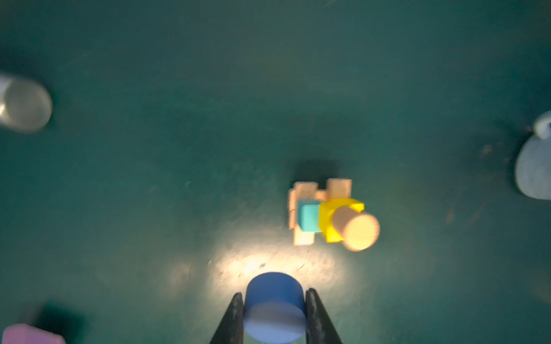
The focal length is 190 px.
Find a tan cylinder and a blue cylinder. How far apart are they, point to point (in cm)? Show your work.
Tan cylinder: at (356, 226), depth ≈ 15.9 cm
Blue cylinder: at (274, 317), depth ≈ 8.6 cm
Difference across the image ≈ 7.4 cm
Depth difference = 15.9 - 8.6 = 7.3 cm
Total distance = √(difference across the image² + depth difference²) = √(7.4² + 7.3²) = 10.4 cm
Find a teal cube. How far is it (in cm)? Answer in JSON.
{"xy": [307, 205], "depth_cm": 21.2}
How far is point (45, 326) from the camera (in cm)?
25.6
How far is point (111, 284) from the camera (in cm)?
25.7
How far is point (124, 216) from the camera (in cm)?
24.5
